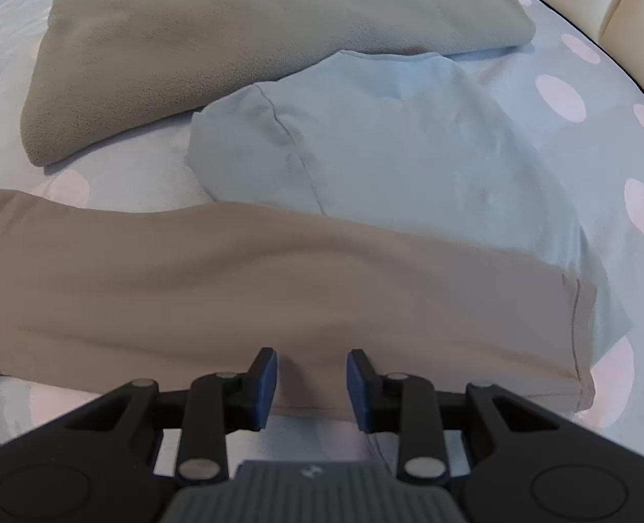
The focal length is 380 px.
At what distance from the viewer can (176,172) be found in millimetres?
251

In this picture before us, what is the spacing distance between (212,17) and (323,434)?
1.009 ft

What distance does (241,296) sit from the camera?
192 millimetres

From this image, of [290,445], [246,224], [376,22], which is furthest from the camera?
[376,22]

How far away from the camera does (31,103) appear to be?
221mm

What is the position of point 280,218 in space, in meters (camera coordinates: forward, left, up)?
(0.203, 0.022, 0.023)

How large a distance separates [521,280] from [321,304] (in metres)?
0.12

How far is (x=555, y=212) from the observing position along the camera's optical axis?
227 millimetres

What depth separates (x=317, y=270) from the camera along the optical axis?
0.19 metres

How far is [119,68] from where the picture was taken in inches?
9.32

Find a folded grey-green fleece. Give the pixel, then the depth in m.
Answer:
(244, 24), 0.258 m

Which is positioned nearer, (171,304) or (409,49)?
(171,304)

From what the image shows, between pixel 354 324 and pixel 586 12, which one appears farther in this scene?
pixel 586 12

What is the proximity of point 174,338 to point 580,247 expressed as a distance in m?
0.27

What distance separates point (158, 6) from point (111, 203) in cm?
17.5

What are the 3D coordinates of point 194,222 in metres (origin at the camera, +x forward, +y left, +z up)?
(0.208, 0.072, 0.022)

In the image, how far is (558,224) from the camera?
224mm

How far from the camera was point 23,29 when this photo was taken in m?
0.36
